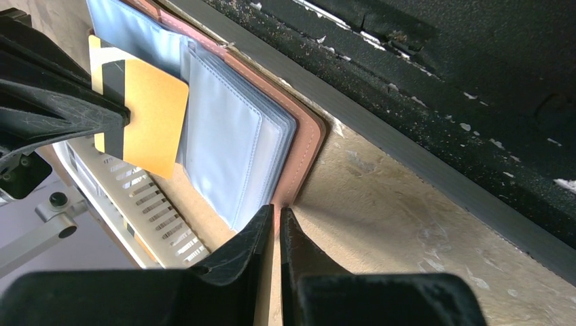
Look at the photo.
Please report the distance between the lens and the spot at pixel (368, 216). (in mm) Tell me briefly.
Looks like 125 mm.

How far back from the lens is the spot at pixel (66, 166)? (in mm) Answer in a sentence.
It's 322 mm away.

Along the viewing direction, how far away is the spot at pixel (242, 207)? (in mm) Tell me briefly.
Roughly 162 mm.

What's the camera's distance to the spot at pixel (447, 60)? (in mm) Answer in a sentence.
It's 75 mm away.

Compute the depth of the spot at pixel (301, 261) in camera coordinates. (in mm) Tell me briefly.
79 mm, roughly.

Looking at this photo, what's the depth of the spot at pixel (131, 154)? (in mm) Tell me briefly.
Somewhere near 192 mm.

